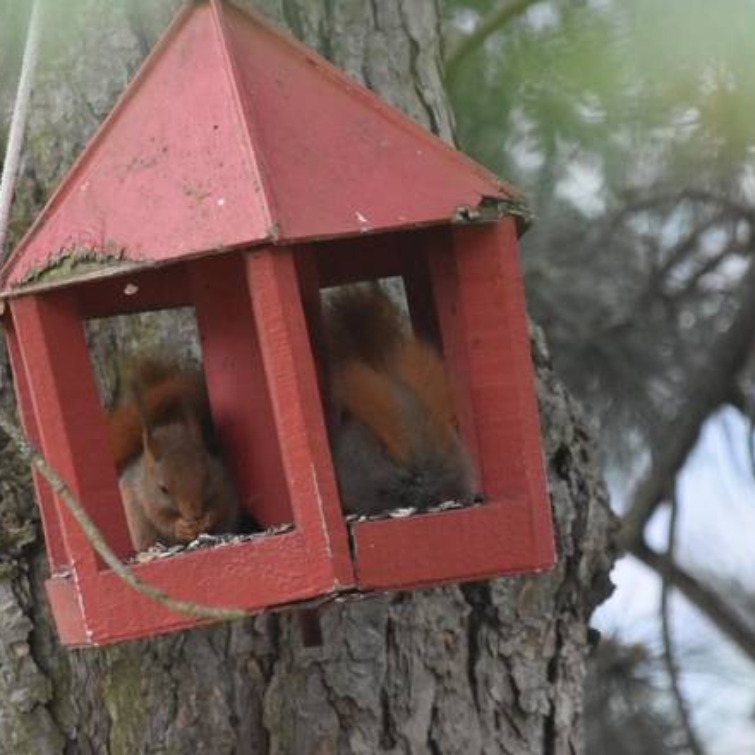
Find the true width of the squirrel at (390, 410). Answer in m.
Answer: 0.08 m.
